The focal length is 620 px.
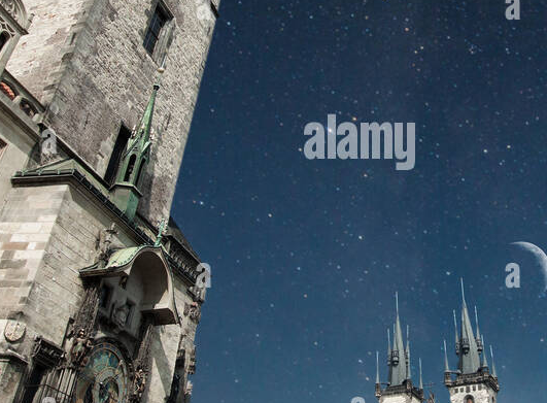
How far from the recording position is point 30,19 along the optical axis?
21.5 m

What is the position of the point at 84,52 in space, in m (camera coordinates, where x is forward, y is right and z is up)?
(19.96, -5.63, 4.61)

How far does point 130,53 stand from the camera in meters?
22.2

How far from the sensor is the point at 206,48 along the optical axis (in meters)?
27.5

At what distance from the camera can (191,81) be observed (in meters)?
25.9

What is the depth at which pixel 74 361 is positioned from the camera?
602 inches

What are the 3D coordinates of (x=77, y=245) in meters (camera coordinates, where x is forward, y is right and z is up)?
(16.41, -4.77, -1.09)

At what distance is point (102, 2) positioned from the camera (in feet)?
68.1

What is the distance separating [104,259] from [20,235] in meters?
2.11

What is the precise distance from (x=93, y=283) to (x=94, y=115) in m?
6.15

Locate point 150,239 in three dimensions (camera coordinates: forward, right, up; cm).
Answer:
(1938, -354, -112)

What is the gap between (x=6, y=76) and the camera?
1741 centimetres

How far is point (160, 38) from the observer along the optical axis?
24.3 m

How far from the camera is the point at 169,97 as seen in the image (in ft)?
79.8
